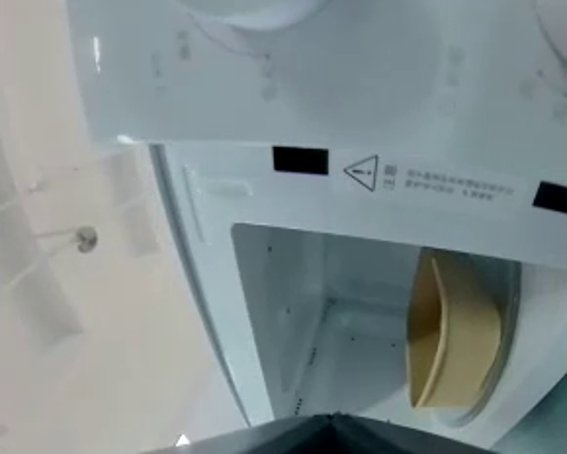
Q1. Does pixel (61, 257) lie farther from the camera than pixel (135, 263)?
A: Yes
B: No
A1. B

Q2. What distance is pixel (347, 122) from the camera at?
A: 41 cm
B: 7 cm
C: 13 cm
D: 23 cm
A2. B

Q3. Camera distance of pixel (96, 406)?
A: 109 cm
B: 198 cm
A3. B

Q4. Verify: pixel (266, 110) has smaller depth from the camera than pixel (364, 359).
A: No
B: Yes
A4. B

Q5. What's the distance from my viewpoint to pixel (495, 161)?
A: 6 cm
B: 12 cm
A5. A

